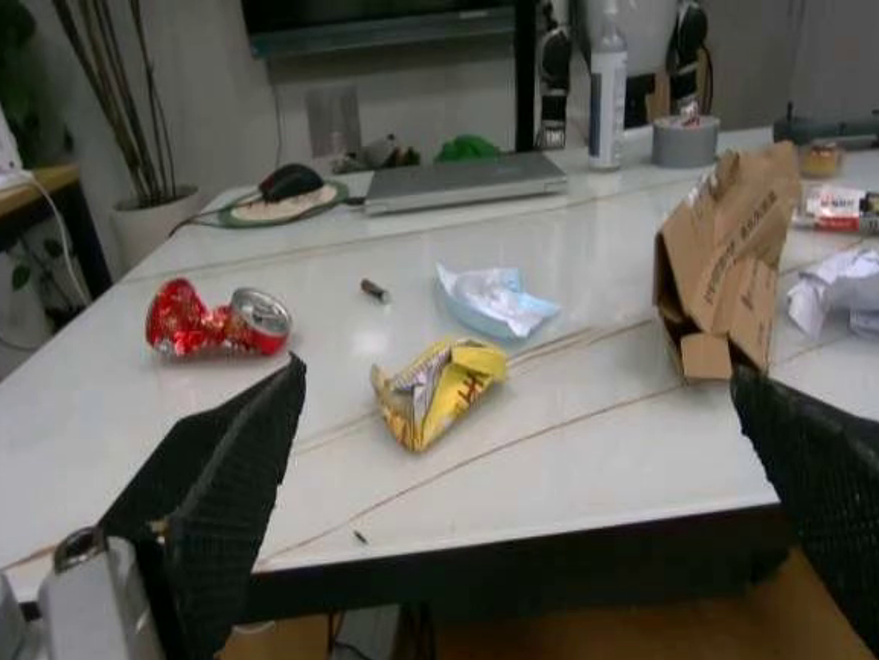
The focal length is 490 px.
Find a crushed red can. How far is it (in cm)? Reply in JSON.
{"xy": [218, 320], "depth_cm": 45.1}
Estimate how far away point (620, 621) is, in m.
1.152
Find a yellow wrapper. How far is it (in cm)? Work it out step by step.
Pixel: (437, 389)
Edge pixels: (381, 415), (507, 368)
Apparent size = √((507 - 381)² + (415 - 368)²) = 134 px
Actual size ≈ 9.6 cm
Distance from the camera = focal length × actual size / apparent size = 490 × 9.6 / 134 = 35.1 cm
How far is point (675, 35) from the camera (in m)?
1.023
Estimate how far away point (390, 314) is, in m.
0.489
